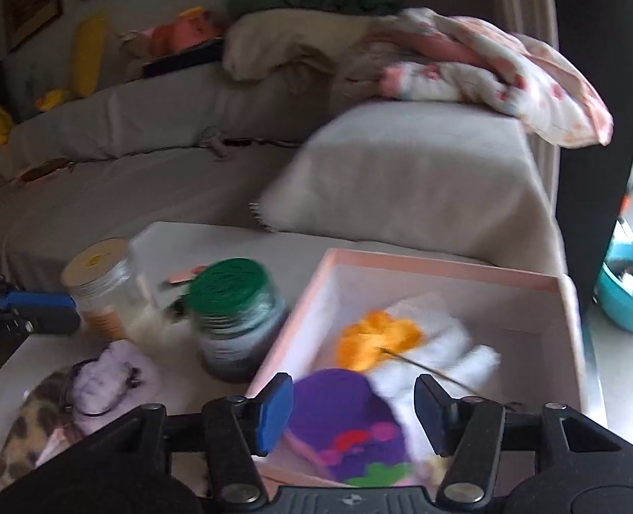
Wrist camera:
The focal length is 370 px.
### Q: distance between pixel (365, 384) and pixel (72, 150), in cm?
About 173.5 cm apart.

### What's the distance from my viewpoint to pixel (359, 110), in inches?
Close to 18.3 in.

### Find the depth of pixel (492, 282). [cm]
I'd say 28.1 cm.

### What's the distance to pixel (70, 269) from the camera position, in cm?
About 29.1 cm from the camera.

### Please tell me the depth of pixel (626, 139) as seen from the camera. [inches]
Looks like 25.8 in.

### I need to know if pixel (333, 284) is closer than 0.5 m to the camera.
Yep.

